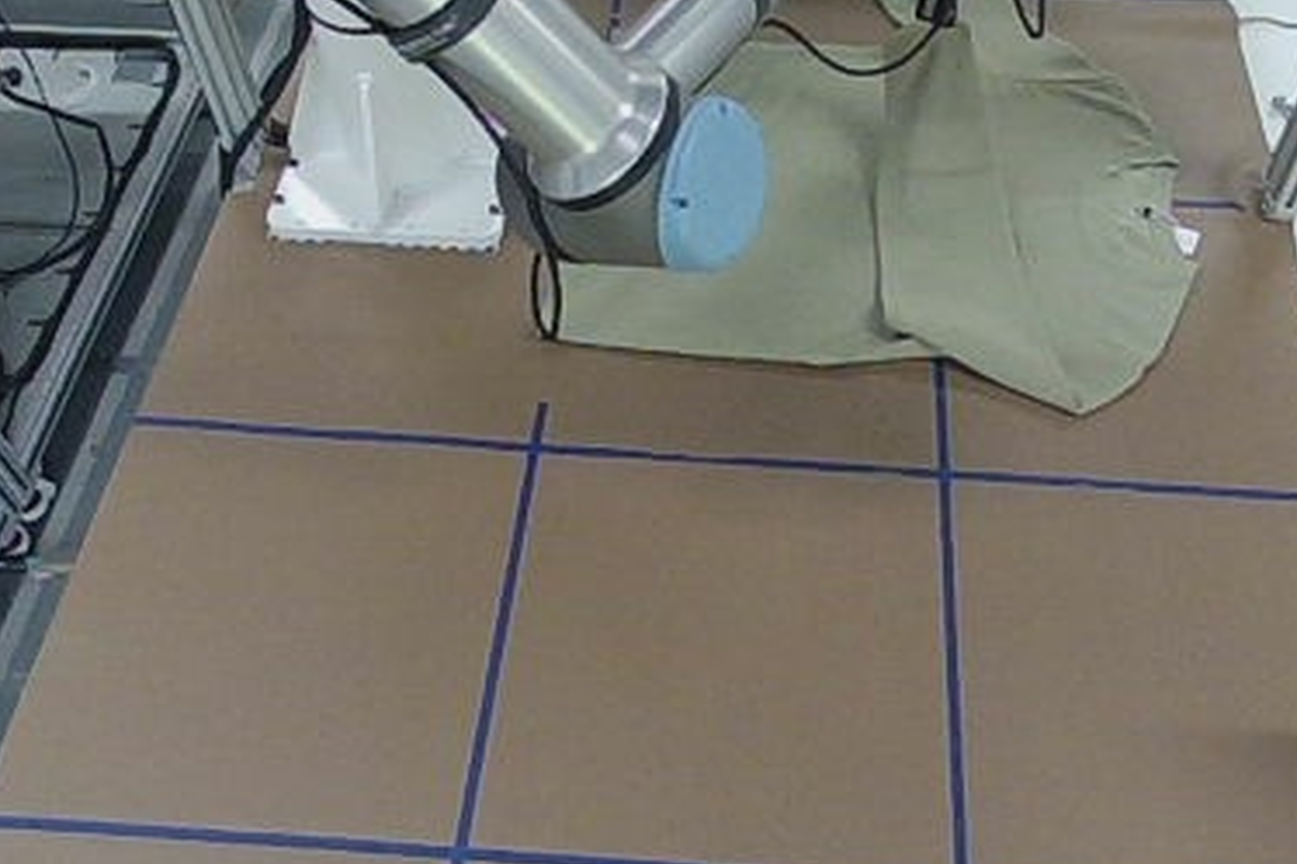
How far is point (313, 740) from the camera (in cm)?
107.3
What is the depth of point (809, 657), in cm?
112.2
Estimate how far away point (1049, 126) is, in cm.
152.1
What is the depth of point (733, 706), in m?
1.09
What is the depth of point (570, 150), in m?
0.84
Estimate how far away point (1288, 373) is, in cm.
130.8
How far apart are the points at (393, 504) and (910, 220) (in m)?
0.65
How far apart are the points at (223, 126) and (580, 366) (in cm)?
49.8
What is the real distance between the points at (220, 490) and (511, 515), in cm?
28.1
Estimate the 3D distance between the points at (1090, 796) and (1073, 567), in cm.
22.3
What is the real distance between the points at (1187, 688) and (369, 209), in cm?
96.6
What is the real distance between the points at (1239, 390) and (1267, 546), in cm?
18.9
